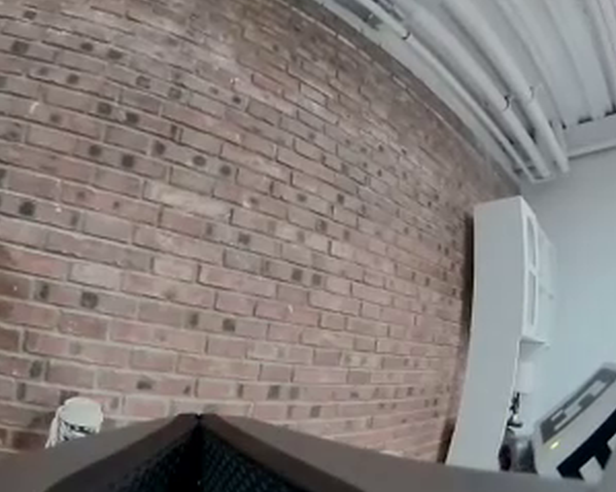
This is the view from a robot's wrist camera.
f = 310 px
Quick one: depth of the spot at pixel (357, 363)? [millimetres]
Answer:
Its depth is about 1051 millimetres.
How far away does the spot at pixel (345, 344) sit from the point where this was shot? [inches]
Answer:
Roughly 40.1 inches.
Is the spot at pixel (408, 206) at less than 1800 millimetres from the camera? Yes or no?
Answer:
Yes.
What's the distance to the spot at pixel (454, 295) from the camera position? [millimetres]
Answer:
Around 1547 millimetres.
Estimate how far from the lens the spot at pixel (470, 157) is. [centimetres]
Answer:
Approximately 190.8 centimetres.
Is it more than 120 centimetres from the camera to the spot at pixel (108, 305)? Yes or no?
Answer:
No.
